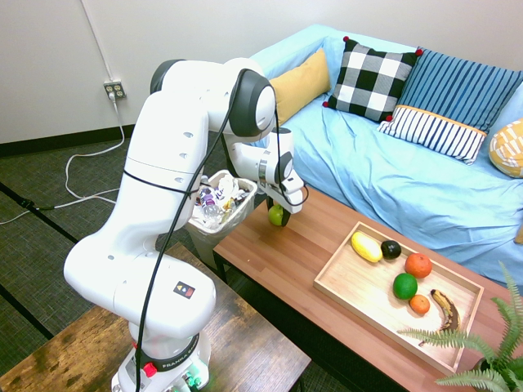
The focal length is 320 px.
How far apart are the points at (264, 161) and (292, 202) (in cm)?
18.4
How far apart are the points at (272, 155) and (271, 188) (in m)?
0.209
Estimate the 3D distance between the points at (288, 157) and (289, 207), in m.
0.190
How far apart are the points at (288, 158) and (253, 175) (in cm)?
10.5
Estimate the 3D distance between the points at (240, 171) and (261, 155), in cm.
7.3
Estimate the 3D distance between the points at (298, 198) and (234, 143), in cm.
31.0
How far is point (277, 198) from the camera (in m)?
1.068
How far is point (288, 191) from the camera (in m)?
0.974
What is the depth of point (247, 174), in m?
0.909
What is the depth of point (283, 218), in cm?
109.1
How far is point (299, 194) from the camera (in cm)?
99.9
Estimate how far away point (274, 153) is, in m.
0.888
